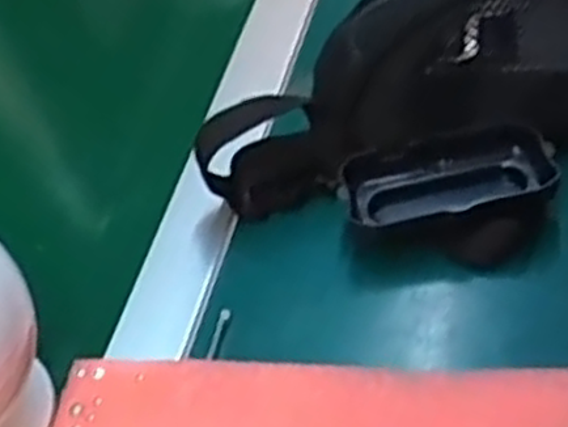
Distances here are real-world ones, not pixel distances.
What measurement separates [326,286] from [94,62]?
76.9 cm

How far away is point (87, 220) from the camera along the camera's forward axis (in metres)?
1.405

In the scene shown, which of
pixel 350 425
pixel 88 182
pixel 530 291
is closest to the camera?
pixel 350 425

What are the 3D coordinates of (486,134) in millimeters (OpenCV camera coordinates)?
(109, -43, 501)

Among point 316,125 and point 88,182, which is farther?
point 88,182

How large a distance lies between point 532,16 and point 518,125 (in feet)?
0.183

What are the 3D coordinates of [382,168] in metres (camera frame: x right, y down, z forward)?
(0.053, -0.024, 0.501)

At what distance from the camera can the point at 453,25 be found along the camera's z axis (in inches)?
19.46

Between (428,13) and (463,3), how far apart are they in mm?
24

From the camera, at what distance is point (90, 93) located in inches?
48.32

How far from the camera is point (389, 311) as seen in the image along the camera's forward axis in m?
0.469

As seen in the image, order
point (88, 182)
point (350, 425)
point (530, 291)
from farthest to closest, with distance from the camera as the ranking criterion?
point (88, 182) → point (530, 291) → point (350, 425)

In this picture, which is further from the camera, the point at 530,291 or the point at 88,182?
the point at 88,182

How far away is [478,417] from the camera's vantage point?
40.3 cm

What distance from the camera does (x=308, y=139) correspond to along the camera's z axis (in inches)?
20.25

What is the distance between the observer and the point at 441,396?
16.19 inches

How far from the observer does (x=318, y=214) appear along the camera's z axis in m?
0.508

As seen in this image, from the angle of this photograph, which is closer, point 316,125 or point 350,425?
point 350,425

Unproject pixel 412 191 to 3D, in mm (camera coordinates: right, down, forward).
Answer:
(70, -12, 505)

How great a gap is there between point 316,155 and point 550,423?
0.644 feet

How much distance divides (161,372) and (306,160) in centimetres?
14.5

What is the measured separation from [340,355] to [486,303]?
79 millimetres

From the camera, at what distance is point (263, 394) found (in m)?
0.422
